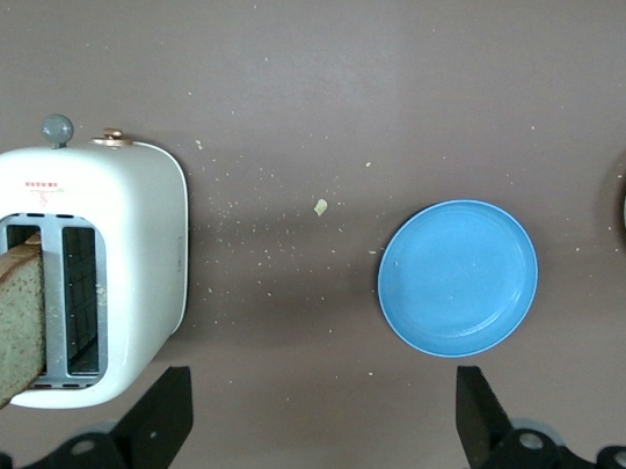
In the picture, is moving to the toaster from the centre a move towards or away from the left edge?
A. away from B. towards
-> B. towards
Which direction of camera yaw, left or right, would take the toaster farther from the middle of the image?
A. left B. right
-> B. right
